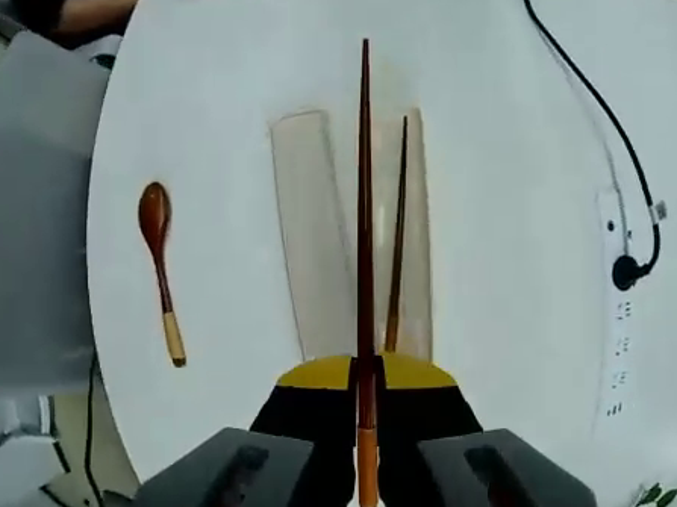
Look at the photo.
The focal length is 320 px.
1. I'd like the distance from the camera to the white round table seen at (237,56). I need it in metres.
Approximately 0.285 m
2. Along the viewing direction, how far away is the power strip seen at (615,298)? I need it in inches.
Approximately 9.6 in
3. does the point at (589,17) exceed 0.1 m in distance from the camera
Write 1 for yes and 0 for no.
1
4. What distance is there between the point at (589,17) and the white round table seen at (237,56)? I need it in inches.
Approximately 18.8 in
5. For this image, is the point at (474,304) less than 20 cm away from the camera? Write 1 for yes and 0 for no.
0
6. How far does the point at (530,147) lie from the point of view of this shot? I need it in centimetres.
Approximately 25.6 cm
